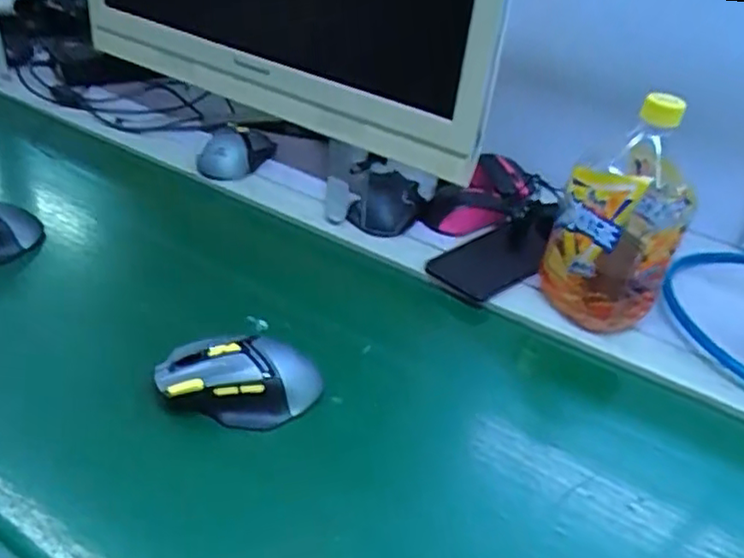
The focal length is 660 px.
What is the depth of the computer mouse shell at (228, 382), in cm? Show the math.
Opposite edges: (153, 382), (323, 382)
Actual size ≈ 12.5 cm
Size in pixels = 323 − 153 = 170 px
Distance from the camera = focal length × actual size / size in pixels = 660 × 12.5 / 170 = 48.5 cm
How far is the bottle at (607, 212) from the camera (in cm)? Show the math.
Opposite edges: (673, 94), (574, 323)
Actual size ≈ 21.1 cm
Size in pixels = √((673 − 574)² + (323 − 94)²) = 249 px
Distance from the camera = focal length × actual size / size in pixels = 660 × 21.1 / 249 = 55.9 cm
